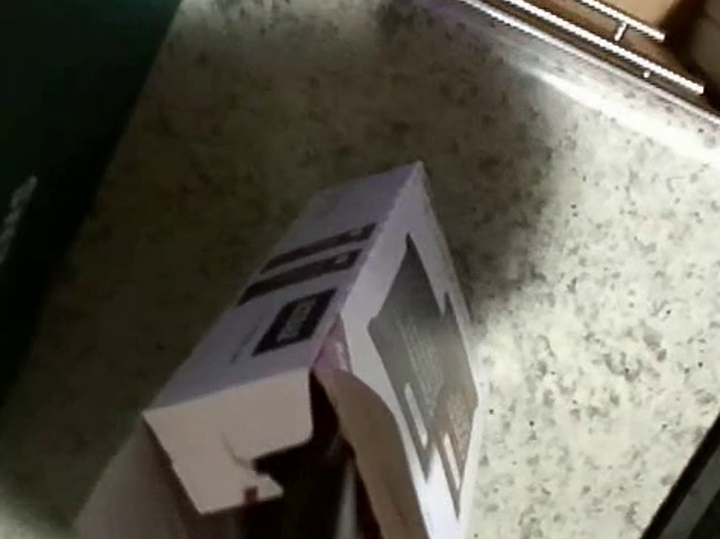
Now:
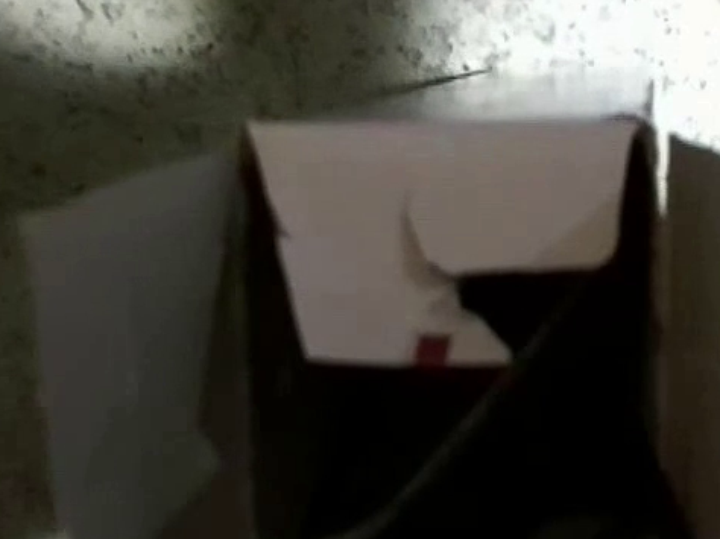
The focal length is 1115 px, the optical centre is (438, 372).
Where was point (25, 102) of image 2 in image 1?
[136, 307]
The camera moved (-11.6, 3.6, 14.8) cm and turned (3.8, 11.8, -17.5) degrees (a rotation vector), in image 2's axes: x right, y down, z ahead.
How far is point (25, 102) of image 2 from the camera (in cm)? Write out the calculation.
Same point in image 1: (136, 307)
Lens distortion: small
Without the rotation = (136, 307) rotated by (-3.8, -11.8, 17.5) degrees = (-97, 247)
Disparity in y = 247 − 102 = 145 px
Pixels from centre = 247 − 372 = -125 px
Depth = (focal length × move down − pixels from centre × move ahead) / disparity = (1115 × 3.6 − (-125) × 14.8) / 145 = (4014 − (-1850)) / 145 = 5864 / 145 = 40.4 cm
